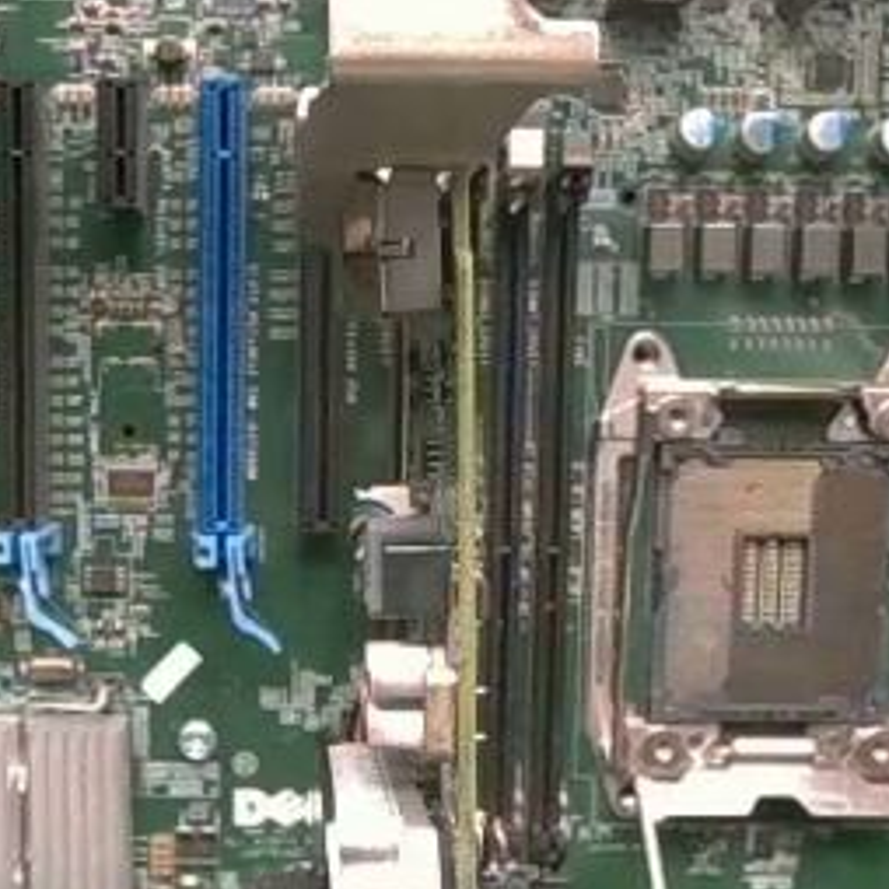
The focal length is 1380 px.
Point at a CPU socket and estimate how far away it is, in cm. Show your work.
Pixel: (761, 600)
Endpoints: (763, 802), (774, 382)
Apparent size = √((774 - 763)² + (802 - 382)²) = 420 px
Real size ≈ 8.7 cm
Depth = focal length · real size / apparent size = 1380 · 8.7 / 420 = 28.6 cm
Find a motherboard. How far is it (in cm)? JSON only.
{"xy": [92, 446], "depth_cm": 28.7}
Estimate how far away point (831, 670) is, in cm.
29.1
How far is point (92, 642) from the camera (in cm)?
29.0
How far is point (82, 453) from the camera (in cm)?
28.7
